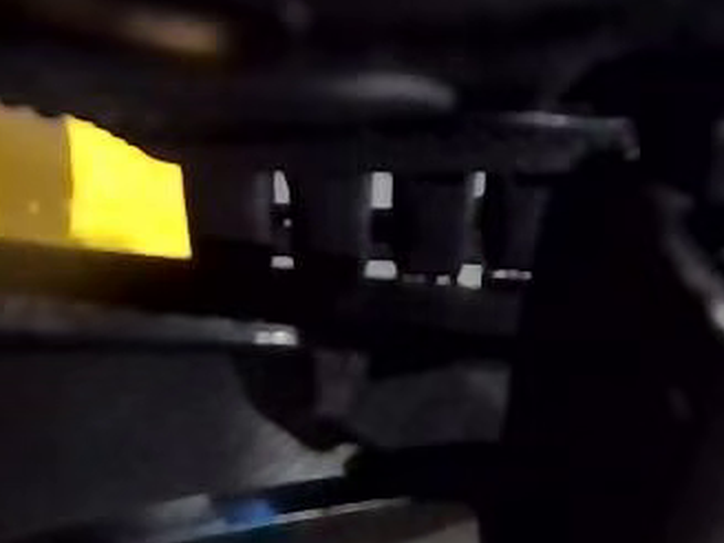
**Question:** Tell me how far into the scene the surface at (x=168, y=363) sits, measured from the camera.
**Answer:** 0.07 m

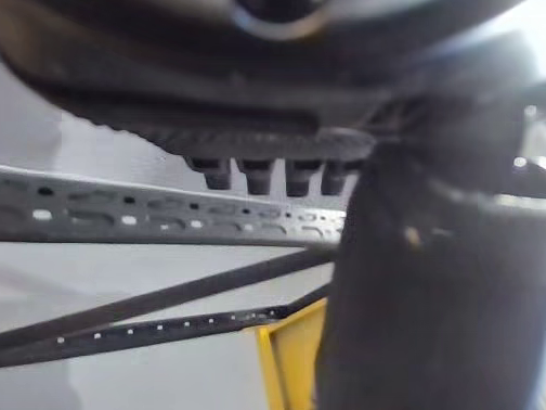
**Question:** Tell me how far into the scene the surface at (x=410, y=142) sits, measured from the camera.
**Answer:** 0.05 m

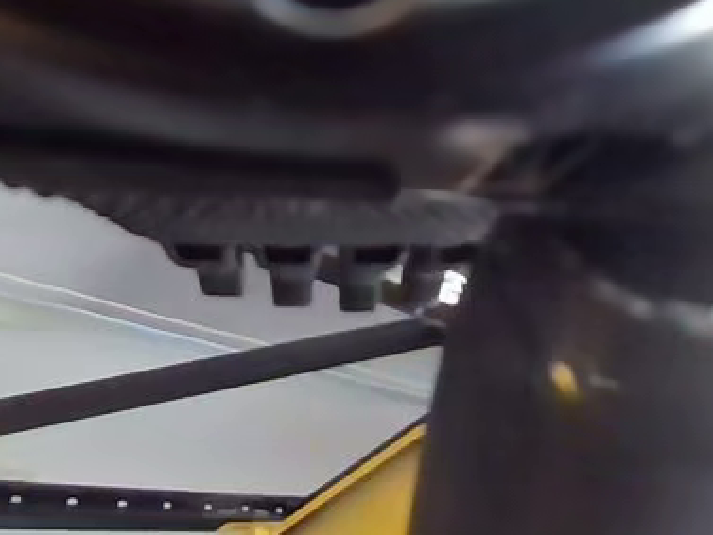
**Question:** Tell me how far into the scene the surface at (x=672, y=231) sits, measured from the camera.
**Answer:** 0.05 m

